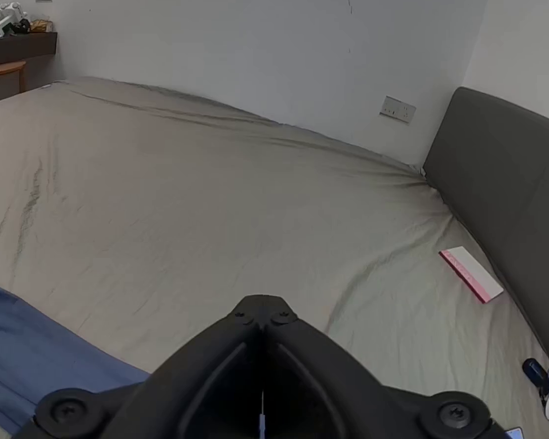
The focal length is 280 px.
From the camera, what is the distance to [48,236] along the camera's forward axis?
40.9 cm

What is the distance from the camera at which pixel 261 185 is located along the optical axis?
77.9 centimetres

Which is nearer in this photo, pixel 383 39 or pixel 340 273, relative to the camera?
pixel 340 273

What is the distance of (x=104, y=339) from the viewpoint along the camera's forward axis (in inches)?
12.73

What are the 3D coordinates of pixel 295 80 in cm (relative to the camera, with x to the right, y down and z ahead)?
(10.6, -65.4, 121.5)

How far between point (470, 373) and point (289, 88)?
1287 mm

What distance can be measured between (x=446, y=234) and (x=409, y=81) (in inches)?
31.33

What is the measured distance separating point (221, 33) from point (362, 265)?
1180mm

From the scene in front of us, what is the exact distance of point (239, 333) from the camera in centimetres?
8.6

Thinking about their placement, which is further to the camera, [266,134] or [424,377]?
[266,134]

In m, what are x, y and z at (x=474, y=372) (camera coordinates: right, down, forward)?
(0.392, 0.319, 0.416)

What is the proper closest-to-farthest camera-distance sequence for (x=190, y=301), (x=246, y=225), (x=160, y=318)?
(x=160, y=318)
(x=190, y=301)
(x=246, y=225)

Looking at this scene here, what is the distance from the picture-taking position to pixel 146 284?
1.385ft

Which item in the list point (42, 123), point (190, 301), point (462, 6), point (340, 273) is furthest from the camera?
point (462, 6)

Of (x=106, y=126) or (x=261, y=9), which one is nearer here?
(x=106, y=126)

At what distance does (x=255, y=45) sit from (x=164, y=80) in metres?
0.51

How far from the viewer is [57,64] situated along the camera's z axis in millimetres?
1194

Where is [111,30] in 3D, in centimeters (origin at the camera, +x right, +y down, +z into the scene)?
(-88.3, -98.1, 109.3)

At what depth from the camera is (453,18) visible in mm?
943

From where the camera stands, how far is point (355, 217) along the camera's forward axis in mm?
783

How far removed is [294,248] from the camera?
0.60 m

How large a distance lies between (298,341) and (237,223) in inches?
21.41

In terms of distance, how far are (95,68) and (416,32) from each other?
1.73 metres
